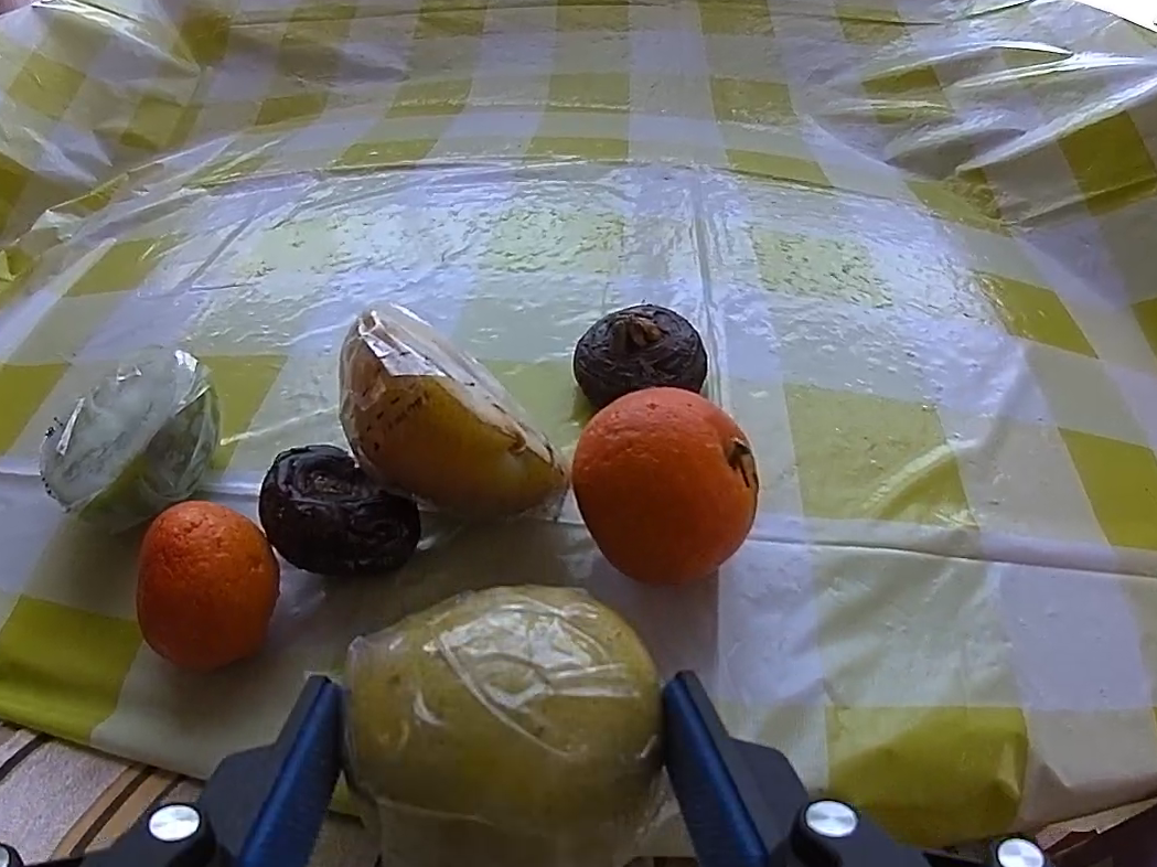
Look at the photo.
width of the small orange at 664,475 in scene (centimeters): 3.9
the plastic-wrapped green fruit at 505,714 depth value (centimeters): 9.8
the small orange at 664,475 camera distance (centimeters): 13.5
